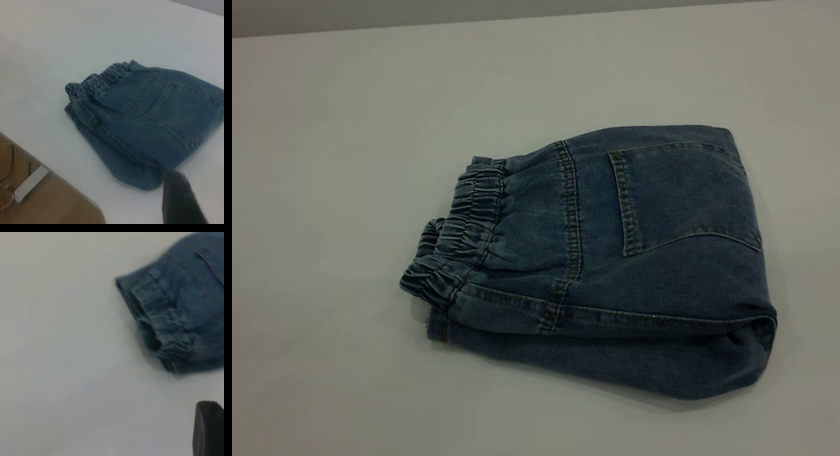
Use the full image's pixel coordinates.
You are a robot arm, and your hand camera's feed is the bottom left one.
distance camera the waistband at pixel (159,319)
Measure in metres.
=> 0.487 m.
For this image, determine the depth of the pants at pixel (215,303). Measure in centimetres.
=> 50.8 cm.
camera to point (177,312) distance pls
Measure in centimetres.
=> 49.5 cm.
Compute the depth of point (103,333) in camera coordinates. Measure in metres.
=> 0.518 m.
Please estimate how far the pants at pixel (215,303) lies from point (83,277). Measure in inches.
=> 8.7 in.
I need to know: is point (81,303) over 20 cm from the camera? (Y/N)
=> Y.
